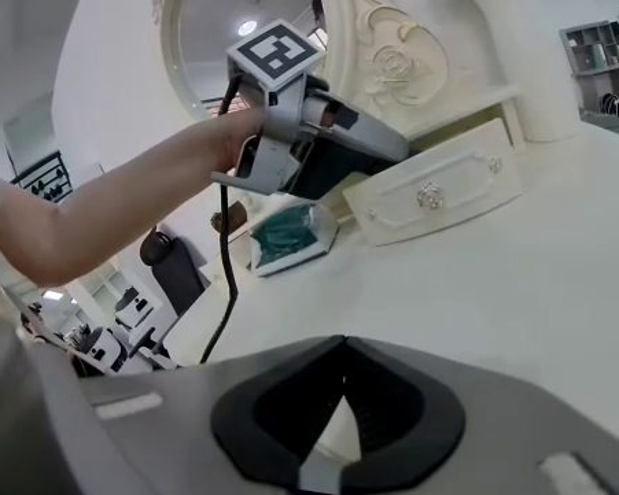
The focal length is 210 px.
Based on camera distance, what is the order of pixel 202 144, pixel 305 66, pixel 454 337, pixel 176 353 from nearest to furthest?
pixel 454 337 < pixel 305 66 < pixel 202 144 < pixel 176 353

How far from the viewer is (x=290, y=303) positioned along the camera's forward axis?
0.263 meters

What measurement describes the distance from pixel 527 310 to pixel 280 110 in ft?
0.708

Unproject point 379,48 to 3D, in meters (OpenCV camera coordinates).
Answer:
(0.100, -0.323, 0.239)

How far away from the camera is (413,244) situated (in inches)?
7.55

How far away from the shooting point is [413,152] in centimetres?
17.5

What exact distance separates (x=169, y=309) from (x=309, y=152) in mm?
1703

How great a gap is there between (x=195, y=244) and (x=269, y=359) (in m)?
1.099

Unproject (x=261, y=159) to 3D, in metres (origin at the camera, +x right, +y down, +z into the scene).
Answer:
(-0.043, -0.074, 0.170)

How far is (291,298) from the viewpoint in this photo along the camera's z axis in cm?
27.2

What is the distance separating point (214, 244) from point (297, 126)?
868 millimetres

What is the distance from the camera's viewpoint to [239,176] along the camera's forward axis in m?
0.176

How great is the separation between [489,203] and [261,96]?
234 mm

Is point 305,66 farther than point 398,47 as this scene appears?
No

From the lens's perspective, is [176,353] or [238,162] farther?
[176,353]

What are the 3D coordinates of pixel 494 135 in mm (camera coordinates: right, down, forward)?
(154, -96, 119)

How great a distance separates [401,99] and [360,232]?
0.242 m

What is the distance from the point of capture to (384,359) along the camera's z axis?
0.248 ft

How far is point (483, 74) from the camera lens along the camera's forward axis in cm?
19.1

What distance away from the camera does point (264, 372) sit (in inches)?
2.85

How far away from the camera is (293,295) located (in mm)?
275

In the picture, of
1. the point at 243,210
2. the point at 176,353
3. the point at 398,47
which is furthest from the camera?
the point at 243,210

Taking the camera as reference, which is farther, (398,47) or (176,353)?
(176,353)
